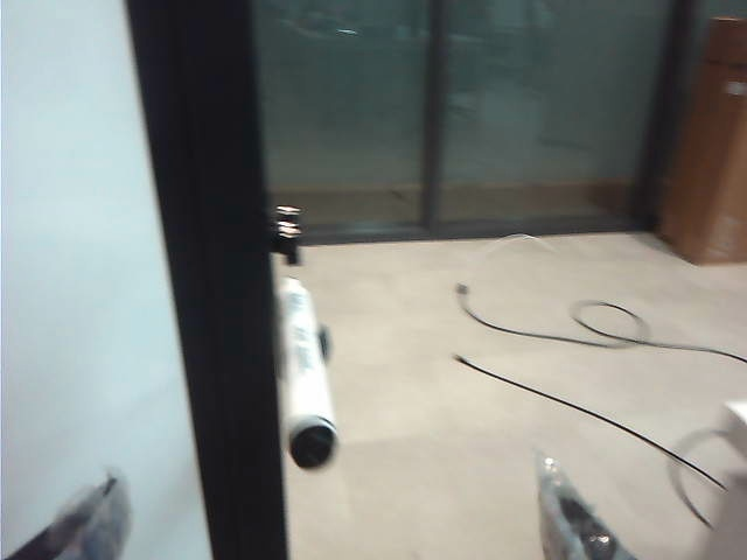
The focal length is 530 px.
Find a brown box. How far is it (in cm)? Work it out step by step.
Pixel: (713, 140)
Opposite edges: (700, 57), (700, 263)
Span in pixels = 263 - 57 = 206 px
Physical span: about 82.0 cm
Depth = focal length * physical span / span in pixels = 530 * 82.0 / 206 = 211.0 cm
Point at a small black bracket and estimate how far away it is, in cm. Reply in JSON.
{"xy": [287, 229], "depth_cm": 19.2}
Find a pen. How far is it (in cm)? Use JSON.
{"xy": [304, 372], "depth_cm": 19.2}
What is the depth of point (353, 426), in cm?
135.2
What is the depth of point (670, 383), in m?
1.572
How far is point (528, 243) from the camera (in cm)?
248.6
